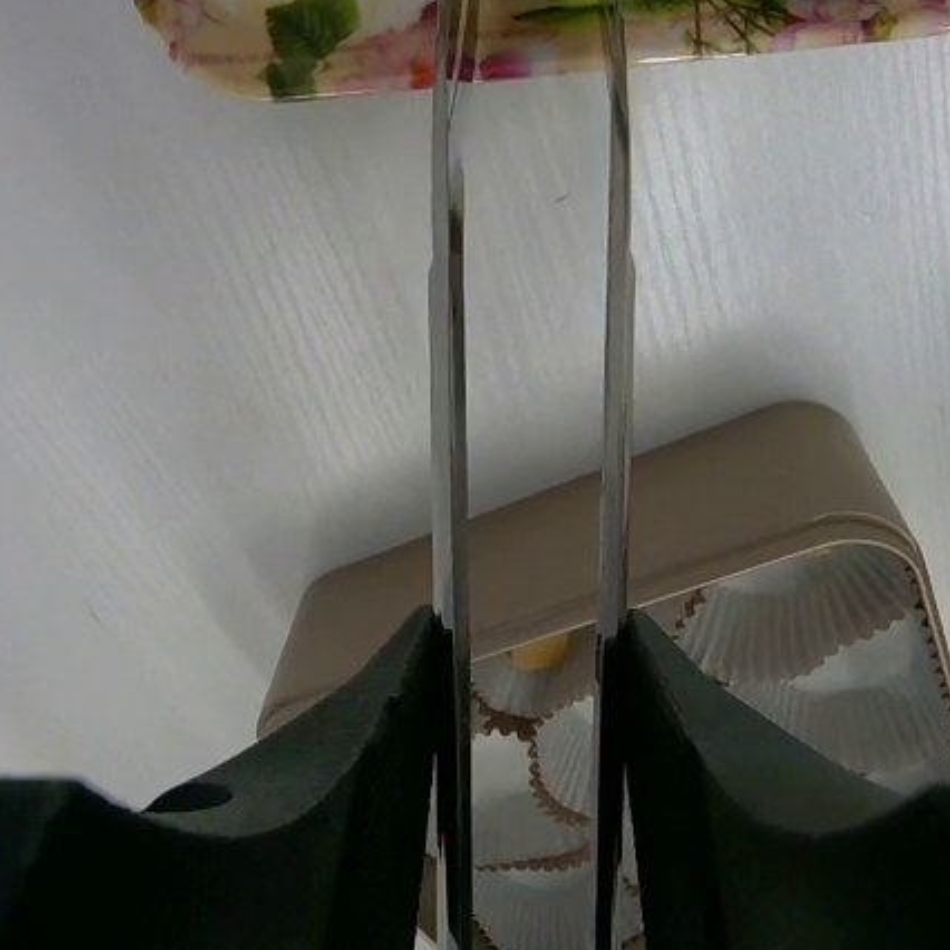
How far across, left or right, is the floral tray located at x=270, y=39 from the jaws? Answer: 5.5 cm left
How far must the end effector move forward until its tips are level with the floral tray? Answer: roughly 11.6 cm
